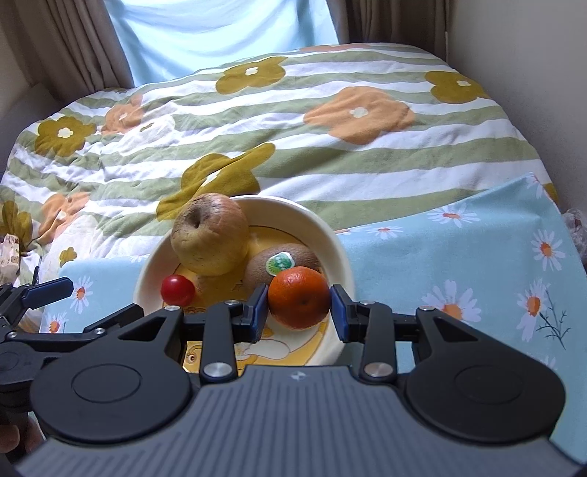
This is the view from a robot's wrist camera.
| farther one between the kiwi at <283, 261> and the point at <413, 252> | The point at <413, 252> |
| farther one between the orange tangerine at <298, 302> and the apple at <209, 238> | The apple |
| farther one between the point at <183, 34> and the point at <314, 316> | The point at <183, 34> |
